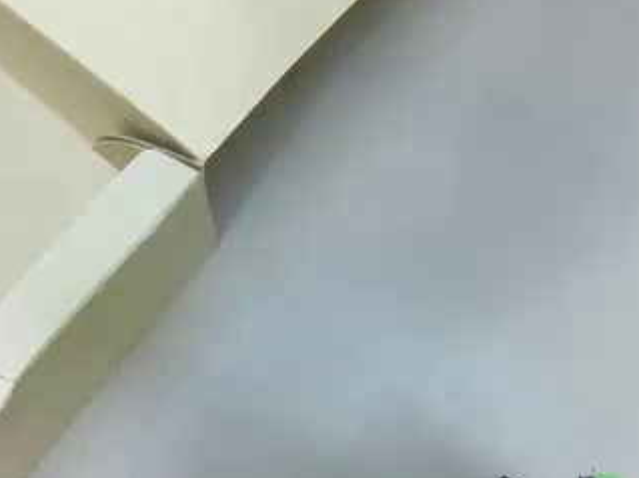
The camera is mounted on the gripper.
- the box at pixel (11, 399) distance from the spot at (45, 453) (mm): 79
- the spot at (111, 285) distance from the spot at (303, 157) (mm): 113
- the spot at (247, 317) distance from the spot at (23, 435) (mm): 91
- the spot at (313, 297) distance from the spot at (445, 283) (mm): 50
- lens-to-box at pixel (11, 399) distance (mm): 168
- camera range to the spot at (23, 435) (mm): 197
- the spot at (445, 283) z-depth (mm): 266
